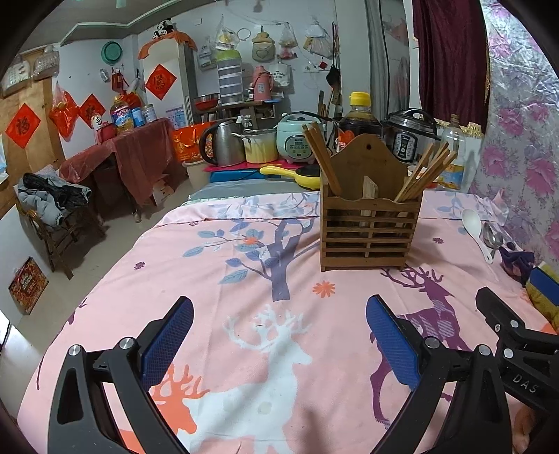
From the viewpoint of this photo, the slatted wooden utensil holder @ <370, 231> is 28.4 cm away.
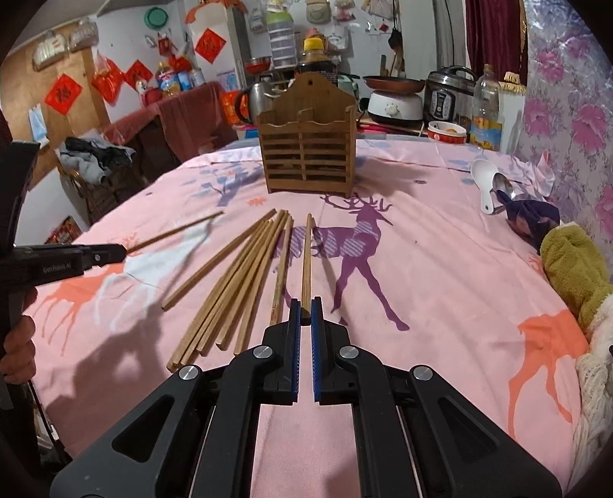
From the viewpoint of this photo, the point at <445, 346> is 14.9 cm away.
